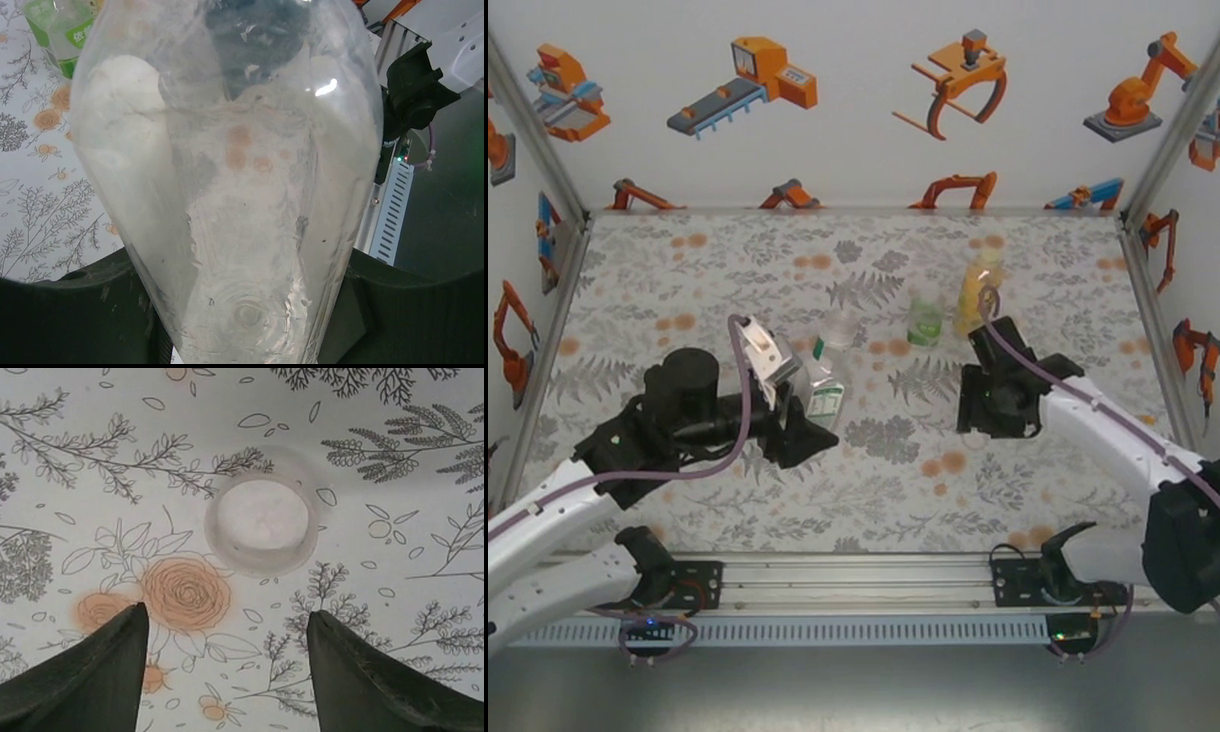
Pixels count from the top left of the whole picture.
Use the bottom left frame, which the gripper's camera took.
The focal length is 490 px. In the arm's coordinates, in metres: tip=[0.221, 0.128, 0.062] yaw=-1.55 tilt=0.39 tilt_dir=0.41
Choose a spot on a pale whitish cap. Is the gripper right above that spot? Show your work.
Pale whitish cap: pixel (262, 524)
Where the gripper would land: (247, 547)
Gap right in the image ≈ 0.005 m
Gap up in the image ≈ 0.011 m
Image right, in the arm's axes = (cos(yaw), sin(yaw)) = (cos(-1.55), sin(-1.55)) = (0.021, -1.000)
Image up, in the arm's axes = (-sin(yaw), cos(yaw)) = (1.000, 0.021)
Move = gap right × image right + gap up × image up = 0.005 × (0.021, -1.000) + 0.011 × (1.000, 0.021) = (0.011, -0.005) m
Target = tip + move = (0.221, 0.128) + (0.011, -0.005) = (0.232, 0.123) m
Distance to move = √(0.011² + (-0.005)²) = 0.012 m
Lined up (within 0.02 m)? 0.012 < 0.02, so yes
